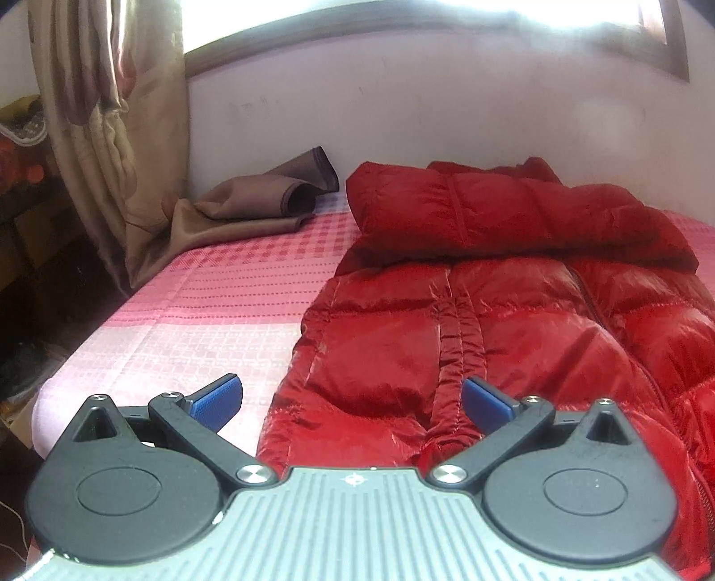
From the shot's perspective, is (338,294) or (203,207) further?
(203,207)

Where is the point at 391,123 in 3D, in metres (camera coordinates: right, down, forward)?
(0.072, -0.349, 0.587)

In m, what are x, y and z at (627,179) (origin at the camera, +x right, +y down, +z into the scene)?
(0.593, -0.265, 0.507)

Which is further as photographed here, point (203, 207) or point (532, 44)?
point (203, 207)

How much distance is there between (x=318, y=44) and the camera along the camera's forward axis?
516mm

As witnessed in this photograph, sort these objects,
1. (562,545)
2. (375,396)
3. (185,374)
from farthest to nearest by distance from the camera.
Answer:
1. (185,374)
2. (375,396)
3. (562,545)

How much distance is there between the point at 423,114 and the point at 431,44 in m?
0.149

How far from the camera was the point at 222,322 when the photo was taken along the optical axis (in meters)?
0.340

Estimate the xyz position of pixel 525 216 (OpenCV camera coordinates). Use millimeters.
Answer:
(199, -99, 345)

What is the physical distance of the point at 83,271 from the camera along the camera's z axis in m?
0.713

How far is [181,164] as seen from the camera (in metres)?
0.674

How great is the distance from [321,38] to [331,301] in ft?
1.849

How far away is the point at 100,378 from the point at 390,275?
1.068 ft

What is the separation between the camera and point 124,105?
50.9cm

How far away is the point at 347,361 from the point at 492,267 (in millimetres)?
169

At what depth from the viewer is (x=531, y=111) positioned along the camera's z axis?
1.650ft

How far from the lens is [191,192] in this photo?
73.9 centimetres

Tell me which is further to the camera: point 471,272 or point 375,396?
point 471,272

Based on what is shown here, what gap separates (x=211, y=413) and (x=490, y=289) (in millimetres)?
238

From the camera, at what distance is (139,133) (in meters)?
0.555

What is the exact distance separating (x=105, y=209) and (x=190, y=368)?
24.31 inches

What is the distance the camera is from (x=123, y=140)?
0.522 metres

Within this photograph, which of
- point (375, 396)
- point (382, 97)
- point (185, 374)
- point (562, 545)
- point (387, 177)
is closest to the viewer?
point (562, 545)
